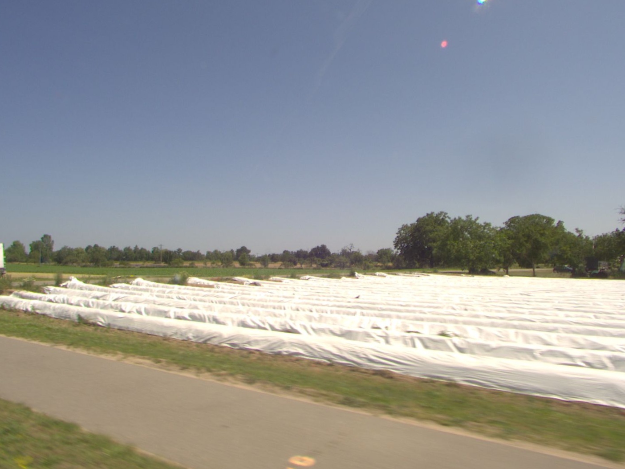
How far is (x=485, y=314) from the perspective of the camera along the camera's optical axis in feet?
50.8

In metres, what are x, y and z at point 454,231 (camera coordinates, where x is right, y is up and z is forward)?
(20.72, 0.42, 63.77)

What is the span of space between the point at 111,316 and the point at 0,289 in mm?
12782

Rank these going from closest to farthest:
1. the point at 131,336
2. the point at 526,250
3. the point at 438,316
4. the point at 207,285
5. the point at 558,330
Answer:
the point at 131,336 → the point at 558,330 → the point at 438,316 → the point at 207,285 → the point at 526,250

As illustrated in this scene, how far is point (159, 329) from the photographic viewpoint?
1238 cm

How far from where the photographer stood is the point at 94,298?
18.3 m

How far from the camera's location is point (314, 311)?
1691 centimetres

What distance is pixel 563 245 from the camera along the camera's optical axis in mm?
58102

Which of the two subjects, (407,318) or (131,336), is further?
(407,318)

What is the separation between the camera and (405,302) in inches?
764

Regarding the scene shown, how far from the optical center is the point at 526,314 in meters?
16.5

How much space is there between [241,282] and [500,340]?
2362 centimetres

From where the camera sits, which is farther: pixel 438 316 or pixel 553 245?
pixel 553 245

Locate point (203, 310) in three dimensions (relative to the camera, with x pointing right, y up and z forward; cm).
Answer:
(-363, -244, 1452)

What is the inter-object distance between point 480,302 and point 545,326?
8.81 meters

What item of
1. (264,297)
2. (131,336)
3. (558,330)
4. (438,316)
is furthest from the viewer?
(264,297)

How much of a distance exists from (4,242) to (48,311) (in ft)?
82.0

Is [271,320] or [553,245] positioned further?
[553,245]

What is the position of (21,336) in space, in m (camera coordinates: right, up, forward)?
(-6.74, -2.29, 10.06)

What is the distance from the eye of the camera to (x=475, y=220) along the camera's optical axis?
62.7 metres

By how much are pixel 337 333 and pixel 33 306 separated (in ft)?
40.9

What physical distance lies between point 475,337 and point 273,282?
23.0 metres

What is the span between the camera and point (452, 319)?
554 inches
